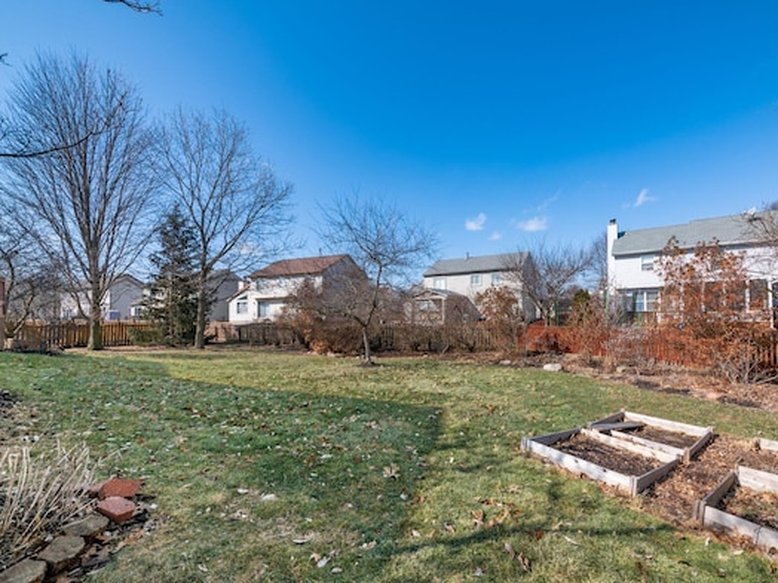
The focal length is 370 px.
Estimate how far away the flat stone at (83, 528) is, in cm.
263.5
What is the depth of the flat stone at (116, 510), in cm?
288.2
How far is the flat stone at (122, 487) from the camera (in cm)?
318.2
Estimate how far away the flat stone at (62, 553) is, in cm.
235.7
